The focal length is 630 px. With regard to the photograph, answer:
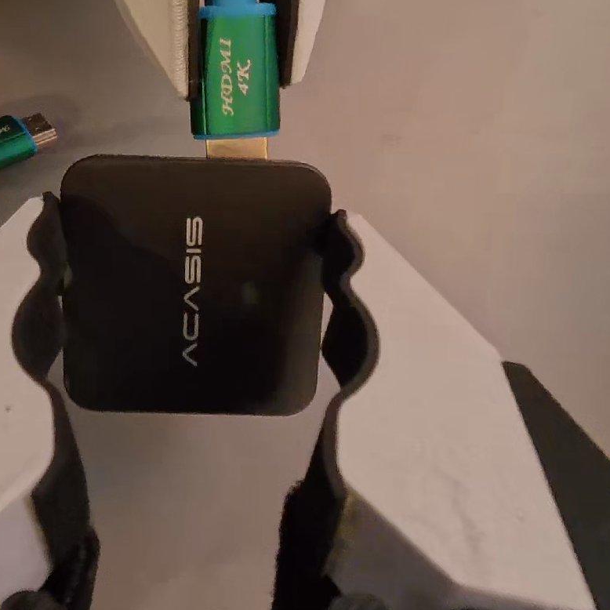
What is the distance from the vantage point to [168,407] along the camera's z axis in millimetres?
146

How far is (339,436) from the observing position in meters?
0.081

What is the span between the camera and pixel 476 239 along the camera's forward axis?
0.838ft

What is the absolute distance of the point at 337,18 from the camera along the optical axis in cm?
26.0

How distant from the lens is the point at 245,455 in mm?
217

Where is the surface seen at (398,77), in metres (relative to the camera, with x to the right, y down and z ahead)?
(0.034, -0.092, 0.262)

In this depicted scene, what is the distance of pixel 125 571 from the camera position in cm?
20.0

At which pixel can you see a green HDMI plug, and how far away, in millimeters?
(234, 67), 129 millimeters

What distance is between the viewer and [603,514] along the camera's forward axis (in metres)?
0.078

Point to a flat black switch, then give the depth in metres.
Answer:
(193, 291), 0.141 metres

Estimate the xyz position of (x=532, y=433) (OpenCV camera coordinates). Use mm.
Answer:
(27, 16, 87)

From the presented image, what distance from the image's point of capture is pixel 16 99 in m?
0.219
